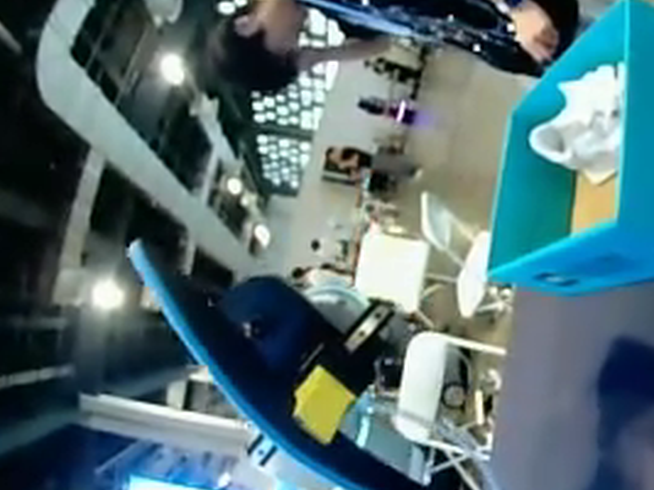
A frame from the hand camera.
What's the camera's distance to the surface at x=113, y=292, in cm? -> 701.1 centimeters
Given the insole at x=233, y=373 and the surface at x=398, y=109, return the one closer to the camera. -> the insole at x=233, y=373
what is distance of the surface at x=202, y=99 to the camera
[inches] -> 315.4 inches
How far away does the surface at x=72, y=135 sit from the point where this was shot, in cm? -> 583.3 centimeters
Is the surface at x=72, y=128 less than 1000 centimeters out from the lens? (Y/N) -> Y
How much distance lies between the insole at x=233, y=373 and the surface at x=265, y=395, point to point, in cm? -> 2.1 centimeters
